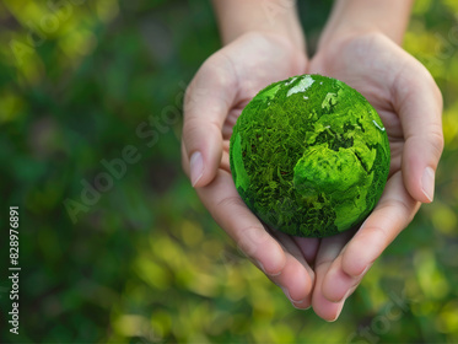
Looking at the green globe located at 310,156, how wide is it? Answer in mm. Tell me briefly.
roughly 95mm

